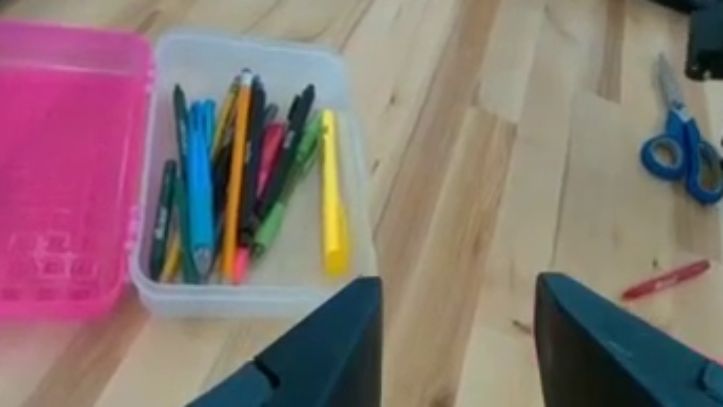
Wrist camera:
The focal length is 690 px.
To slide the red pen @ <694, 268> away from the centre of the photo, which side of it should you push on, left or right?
Left.
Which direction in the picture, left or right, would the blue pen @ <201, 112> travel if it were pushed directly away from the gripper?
Left.
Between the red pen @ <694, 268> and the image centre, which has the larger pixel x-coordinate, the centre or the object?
The object.
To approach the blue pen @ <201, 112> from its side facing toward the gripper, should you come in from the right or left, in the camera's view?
Right.
